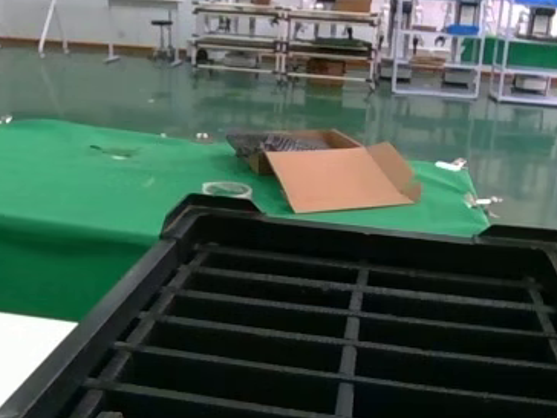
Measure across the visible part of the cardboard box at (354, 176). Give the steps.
True size ≈ 26.5 cm
Edge pixels: (281, 183), (412, 172)
Size in the image = √((412 - 281)² + (183 - 172)²) = 131 px
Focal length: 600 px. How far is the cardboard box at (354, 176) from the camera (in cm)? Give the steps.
Distance = focal length × true size / size in the image = 600 × 26.5 / 131 = 121.4 cm
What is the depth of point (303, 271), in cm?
51.4
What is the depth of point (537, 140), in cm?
508.9
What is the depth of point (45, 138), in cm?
140.4
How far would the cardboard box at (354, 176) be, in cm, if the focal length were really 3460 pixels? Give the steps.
Distance = focal length × true size / size in the image = 3460 × 26.5 / 131 = 699.9 cm
